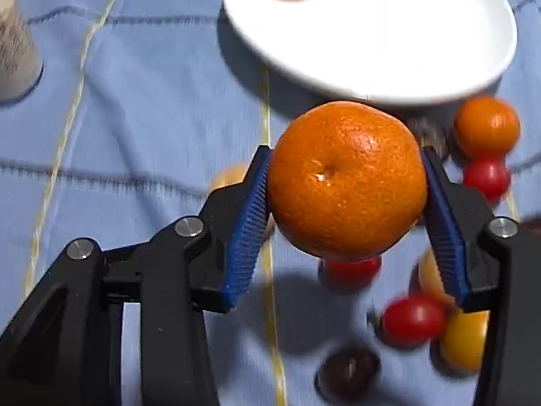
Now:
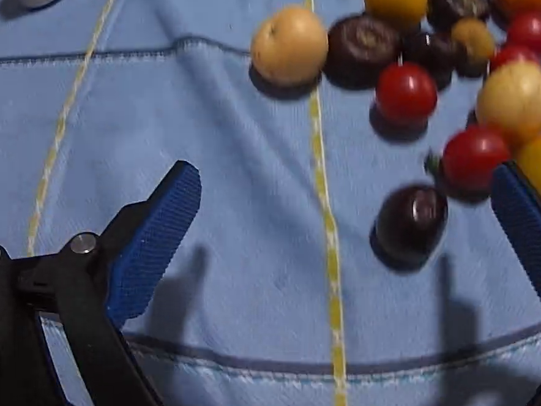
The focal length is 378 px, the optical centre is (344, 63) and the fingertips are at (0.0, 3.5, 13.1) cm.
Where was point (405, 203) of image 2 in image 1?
[342, 369]
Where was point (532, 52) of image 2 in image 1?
[487, 198]
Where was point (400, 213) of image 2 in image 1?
[337, 376]
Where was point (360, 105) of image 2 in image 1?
[310, 261]
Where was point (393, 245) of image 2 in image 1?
[331, 395]
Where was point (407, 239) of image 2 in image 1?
[342, 393]
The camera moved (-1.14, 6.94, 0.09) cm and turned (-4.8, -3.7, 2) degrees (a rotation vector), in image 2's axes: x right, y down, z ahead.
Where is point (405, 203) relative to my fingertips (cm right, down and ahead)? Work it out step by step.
In image 1: (342, 369)
Lens distortion: too large to triangulate
Depth by eye ≈ 13.2 cm
Right of the camera ≈ 2.3 cm
Down from the camera ≈ 5.2 cm
From the fingertips = (right, down, depth) − fingertips = (2.3, 5.2, 13.2) − (0.0, 3.5, 13.1) = (2.3, 1.7, 0.1) cm
Between the fingers? maybe
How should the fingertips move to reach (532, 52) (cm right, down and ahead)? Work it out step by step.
In image 1: (487, 198)
Lens distortion: too large to triangulate
Depth by eye ≈ 19.3 cm
Right of the camera ≈ 10.6 cm
Down from the camera ≈ -0.6 cm
From the fingertips = (right, down, depth) − fingertips = (10.6, -0.6, 19.3) − (0.0, 3.5, 13.1) = (10.6, -4.1, 6.2) cm
Between the fingers? no
